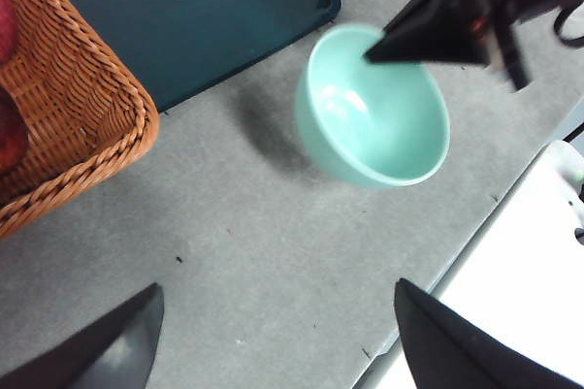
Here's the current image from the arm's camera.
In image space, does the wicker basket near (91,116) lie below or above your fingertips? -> Above
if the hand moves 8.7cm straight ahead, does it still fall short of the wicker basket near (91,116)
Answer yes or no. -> Yes
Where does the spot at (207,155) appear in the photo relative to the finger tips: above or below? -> Above
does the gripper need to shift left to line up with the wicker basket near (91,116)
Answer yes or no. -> Yes
